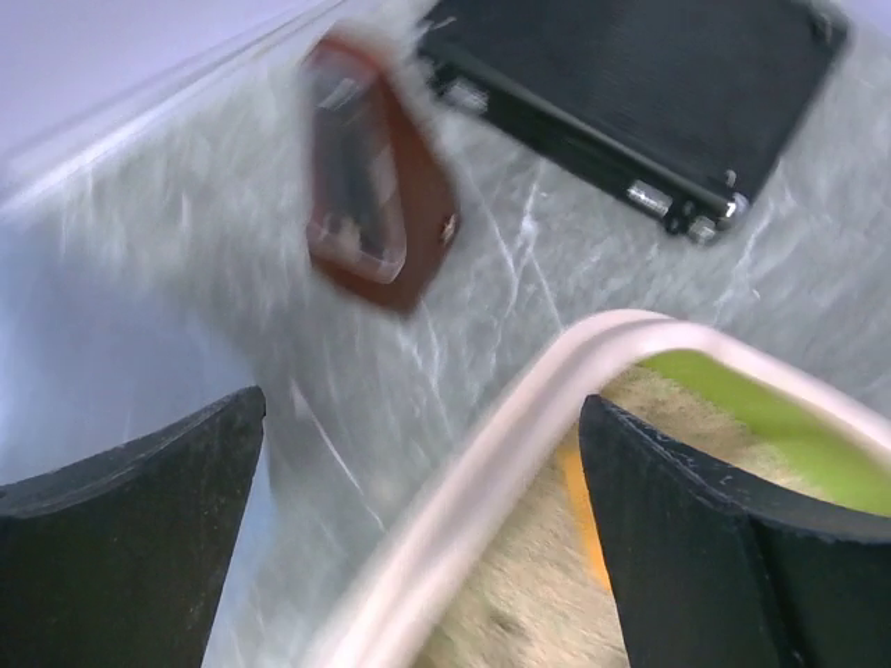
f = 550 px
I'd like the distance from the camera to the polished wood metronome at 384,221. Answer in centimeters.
Around 35cm
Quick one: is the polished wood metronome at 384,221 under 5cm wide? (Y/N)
N
